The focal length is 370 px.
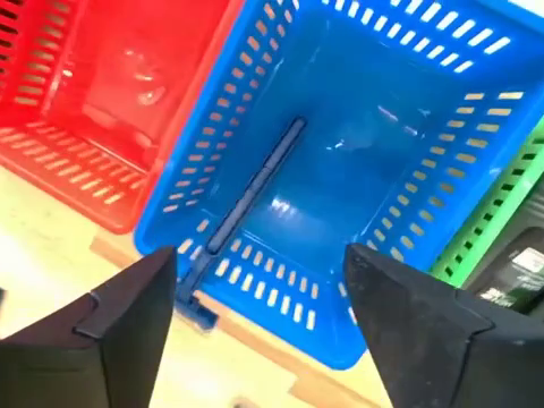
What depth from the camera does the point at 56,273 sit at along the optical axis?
0.24 m

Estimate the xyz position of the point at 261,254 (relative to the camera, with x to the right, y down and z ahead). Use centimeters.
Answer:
(-0.6, 2.8, 20.7)

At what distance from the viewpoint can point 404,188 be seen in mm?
196

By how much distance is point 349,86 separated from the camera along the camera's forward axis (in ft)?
0.63

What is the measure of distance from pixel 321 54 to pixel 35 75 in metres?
0.16

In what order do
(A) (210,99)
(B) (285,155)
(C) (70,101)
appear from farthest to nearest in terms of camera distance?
(C) (70,101), (B) (285,155), (A) (210,99)

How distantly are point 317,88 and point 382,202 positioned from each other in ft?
0.23

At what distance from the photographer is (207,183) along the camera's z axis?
0.20m

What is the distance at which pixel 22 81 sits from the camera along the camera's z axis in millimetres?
193

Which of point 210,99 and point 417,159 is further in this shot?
point 417,159

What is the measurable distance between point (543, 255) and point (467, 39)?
0.09 metres

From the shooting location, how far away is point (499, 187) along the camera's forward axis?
15.6cm

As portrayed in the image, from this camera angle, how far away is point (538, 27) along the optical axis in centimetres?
13.4

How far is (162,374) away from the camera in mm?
241

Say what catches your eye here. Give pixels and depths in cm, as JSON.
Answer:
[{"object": "slim dark blue stick", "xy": [254, 190], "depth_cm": 17.6}, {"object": "blue basket", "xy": [462, 135], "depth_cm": 17.1}]

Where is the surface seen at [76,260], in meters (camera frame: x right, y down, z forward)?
(-0.130, 0.037, 0.232)

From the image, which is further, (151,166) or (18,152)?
(151,166)

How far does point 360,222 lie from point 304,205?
0.105 feet
